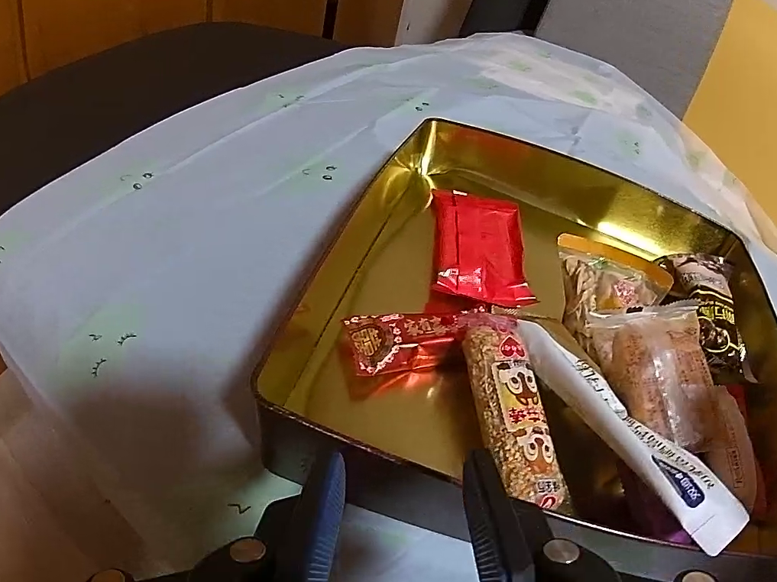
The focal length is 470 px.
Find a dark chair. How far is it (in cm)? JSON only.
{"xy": [69, 107], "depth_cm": 38.1}
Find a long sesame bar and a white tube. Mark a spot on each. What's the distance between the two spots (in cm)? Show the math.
Long sesame bar: at (508, 413), depth ≈ 19.0 cm
White tube: at (634, 436), depth ≈ 17.8 cm
Gap in the image plane ≈ 5.5 cm
Depth gap = 19.0 - 17.8 = 1.2 cm
Straight-line distance = √(gap in the image plane² + depth gap²) = √(5.5² + 1.2²) = 5.6 cm
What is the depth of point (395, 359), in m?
0.221
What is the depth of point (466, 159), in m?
0.352
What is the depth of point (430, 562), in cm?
17.4
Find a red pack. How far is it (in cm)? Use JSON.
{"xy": [479, 253], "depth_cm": 27.9}
